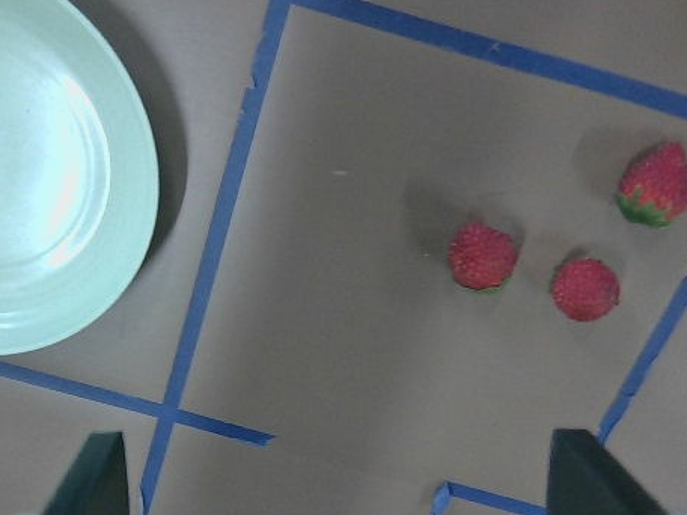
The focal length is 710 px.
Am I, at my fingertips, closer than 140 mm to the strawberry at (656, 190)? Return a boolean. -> False
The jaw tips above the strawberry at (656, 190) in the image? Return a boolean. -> False
